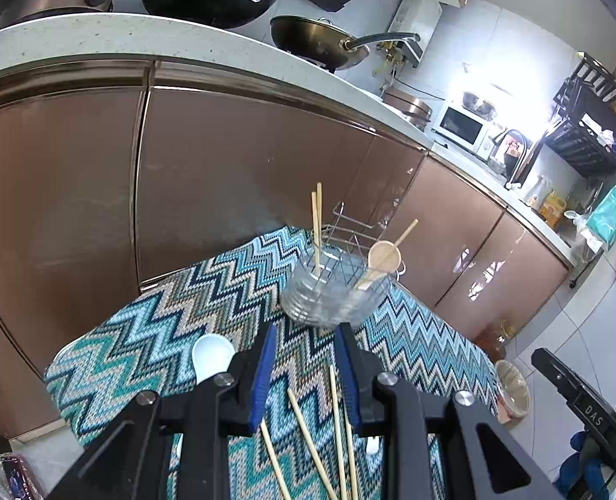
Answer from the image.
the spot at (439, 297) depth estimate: 1196 millimeters
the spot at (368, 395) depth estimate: 72 millimeters
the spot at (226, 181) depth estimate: 381 millimeters
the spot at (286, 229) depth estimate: 577 millimeters
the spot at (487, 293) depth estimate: 1025 millimeters
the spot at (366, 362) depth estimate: 88 millimeters
